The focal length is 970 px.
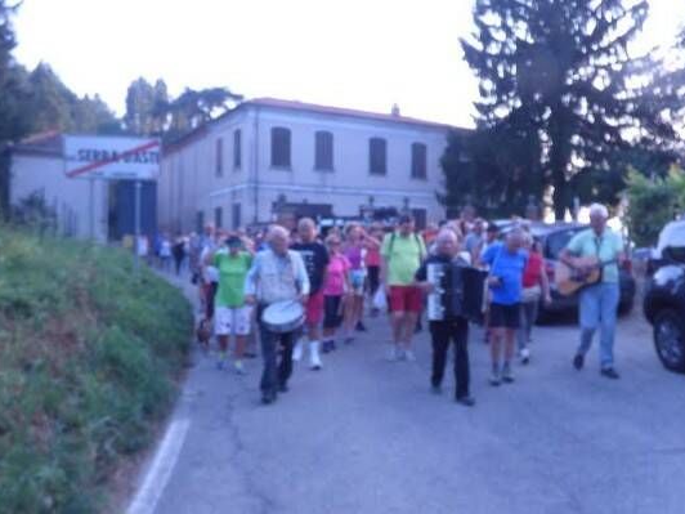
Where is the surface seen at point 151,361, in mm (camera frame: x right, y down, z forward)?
(-1952, 1066, 9978)

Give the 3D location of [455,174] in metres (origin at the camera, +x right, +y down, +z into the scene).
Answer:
(5.13, -3.75, 43.86)

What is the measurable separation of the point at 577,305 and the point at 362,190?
3138 centimetres

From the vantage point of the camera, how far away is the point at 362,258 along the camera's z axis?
15.6 m

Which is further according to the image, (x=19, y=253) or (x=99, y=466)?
(x=19, y=253)

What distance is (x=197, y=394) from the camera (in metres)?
10.4

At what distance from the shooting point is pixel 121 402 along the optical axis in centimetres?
808

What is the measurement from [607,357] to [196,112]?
220 ft

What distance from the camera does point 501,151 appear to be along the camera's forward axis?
130ft

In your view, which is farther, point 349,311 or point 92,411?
point 349,311

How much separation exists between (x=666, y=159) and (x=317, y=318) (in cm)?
3113

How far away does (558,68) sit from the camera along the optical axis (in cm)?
3880

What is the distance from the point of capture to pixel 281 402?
9.64 m

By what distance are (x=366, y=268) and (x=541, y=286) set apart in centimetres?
502

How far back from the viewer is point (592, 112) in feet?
131

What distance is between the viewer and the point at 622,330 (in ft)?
47.4

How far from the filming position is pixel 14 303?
8.81 m

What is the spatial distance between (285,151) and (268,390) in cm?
3514

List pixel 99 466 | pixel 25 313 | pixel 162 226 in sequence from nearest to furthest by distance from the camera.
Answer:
pixel 99 466, pixel 25 313, pixel 162 226

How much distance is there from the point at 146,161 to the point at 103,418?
826 centimetres

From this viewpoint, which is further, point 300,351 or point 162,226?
point 162,226

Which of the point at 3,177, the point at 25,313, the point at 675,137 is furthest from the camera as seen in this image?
the point at 675,137

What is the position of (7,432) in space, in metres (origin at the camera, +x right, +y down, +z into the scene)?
(-2.18, 1.14, 6.39)
